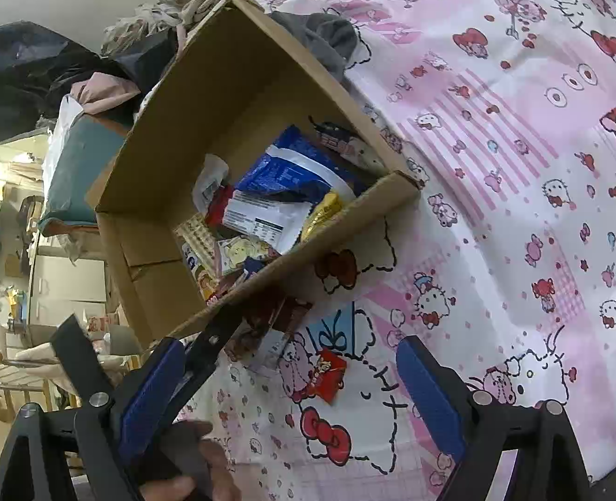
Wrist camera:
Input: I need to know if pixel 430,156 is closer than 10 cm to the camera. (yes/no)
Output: no
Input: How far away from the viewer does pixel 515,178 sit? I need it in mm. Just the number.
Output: 142
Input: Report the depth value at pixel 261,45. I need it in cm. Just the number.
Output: 19.9
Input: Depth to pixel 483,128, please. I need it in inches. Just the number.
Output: 6.2
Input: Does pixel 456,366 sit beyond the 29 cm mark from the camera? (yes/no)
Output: no
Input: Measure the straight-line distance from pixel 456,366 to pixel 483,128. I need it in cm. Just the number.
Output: 16.0
